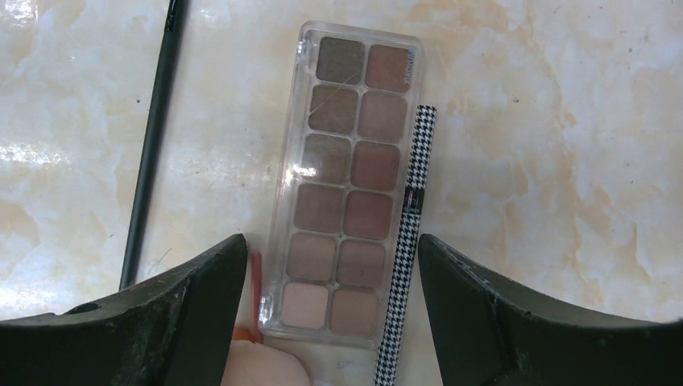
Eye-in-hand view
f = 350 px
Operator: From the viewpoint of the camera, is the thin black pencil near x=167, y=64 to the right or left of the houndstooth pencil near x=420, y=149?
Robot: Left.
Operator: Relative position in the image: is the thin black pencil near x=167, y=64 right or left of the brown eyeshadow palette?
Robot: Left.
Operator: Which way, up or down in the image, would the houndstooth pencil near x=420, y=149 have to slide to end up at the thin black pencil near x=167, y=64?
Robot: Up.
